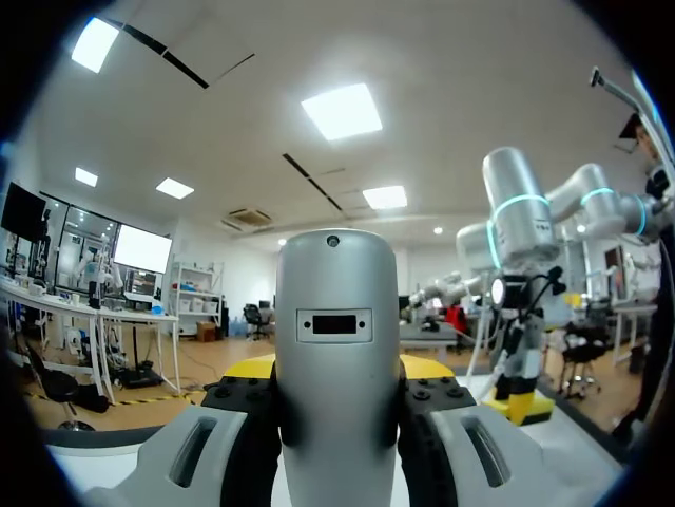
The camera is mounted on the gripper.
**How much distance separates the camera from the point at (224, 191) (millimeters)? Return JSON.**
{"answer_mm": 3145}

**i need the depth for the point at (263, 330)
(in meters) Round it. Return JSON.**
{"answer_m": 5.06}

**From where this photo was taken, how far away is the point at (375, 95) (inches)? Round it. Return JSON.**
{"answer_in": 61}

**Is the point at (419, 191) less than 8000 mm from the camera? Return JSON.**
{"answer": true}

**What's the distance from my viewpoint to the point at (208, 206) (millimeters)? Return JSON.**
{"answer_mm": 3583}

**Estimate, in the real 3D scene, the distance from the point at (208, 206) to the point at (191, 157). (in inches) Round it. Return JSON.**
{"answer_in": 60}

